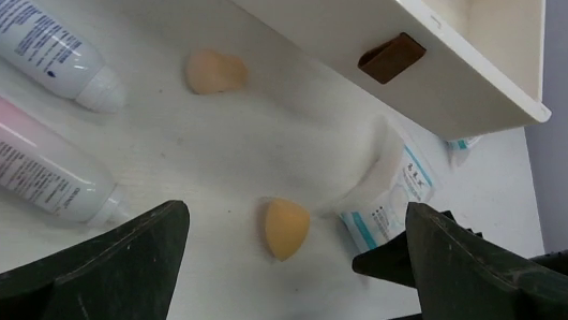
The arm nudges the pink tube near (40, 164) directly toward the tan sponge near (284, 227). In which image direction does the pink tube near (40, 164) move, left or right? right
If sunlight bounced off a mirror at the paler sponge near (213, 72) and landed on the pink tube near (40, 164), which way in the frame would the reflected light travel, right or left? left
If we want the paler sponge near (213, 72) and the blue-printed tube near (34, 34) less likely to touch, which way should the blue-printed tube near (34, 34) be nudged sideways in the picture, left or right? left
When handing tools across in bottom-to-top image order, which of the tan sponge near (284, 227) or the blue-printed tube near (34, 34) passes over first? the tan sponge
